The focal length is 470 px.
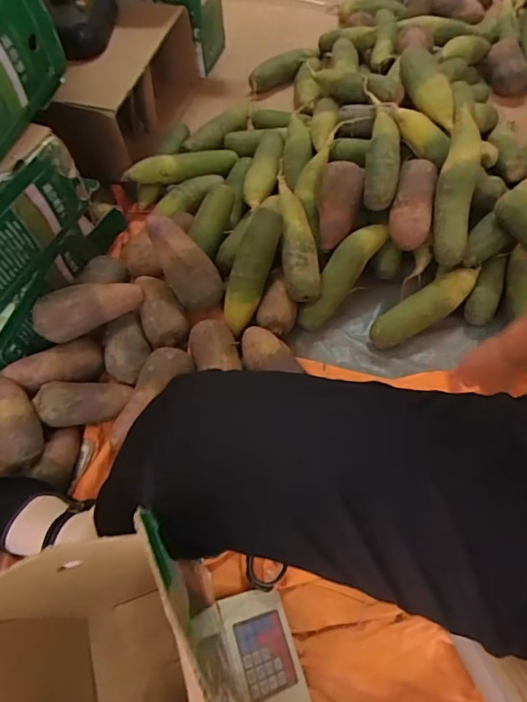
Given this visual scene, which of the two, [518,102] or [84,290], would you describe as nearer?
[84,290]

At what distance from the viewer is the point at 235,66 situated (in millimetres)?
1241

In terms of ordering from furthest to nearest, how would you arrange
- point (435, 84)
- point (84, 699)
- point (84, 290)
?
1. point (435, 84)
2. point (84, 290)
3. point (84, 699)

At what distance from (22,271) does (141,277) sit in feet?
0.636

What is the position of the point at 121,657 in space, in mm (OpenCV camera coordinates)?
(-149, 321, 490)

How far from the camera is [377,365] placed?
756 mm

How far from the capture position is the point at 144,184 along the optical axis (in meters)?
0.905

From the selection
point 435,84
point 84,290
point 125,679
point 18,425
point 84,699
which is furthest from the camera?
point 435,84

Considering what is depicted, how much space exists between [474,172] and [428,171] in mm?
68

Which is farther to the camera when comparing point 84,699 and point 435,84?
point 435,84

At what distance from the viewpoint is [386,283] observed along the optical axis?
0.812 metres

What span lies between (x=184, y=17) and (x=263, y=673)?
3.791ft

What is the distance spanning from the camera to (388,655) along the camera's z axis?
56.5 centimetres

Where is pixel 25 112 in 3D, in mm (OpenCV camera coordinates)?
(-315, -315, 618)

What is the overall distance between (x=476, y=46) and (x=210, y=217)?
0.767 metres

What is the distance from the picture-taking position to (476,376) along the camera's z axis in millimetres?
563

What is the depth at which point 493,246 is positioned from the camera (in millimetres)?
738

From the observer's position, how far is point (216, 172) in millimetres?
942

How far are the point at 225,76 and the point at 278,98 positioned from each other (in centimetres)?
22.5

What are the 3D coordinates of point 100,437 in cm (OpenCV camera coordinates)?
(-24.6, 13.0, 70.5)

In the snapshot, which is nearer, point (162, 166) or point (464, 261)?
point (464, 261)

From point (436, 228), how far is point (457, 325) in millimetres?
162

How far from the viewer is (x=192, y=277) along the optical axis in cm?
73.0
